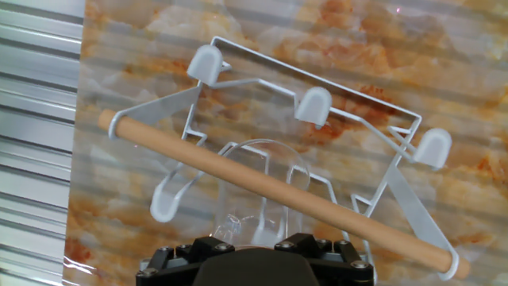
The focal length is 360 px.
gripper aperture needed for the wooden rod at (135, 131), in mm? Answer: 12
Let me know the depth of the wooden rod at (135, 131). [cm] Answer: 22.8
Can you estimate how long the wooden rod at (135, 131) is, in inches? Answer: 8.8
